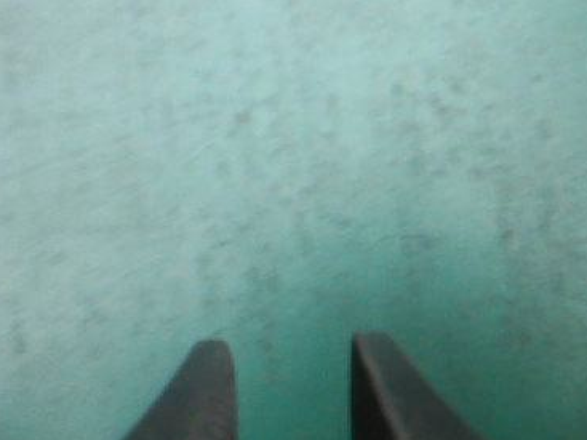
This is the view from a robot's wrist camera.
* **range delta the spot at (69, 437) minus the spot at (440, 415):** 0.142 meters
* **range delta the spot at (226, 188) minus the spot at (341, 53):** -0.043 meters
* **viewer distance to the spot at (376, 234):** 0.308 meters
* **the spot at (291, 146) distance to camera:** 0.299 meters
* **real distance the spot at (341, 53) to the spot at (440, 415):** 0.249 meters
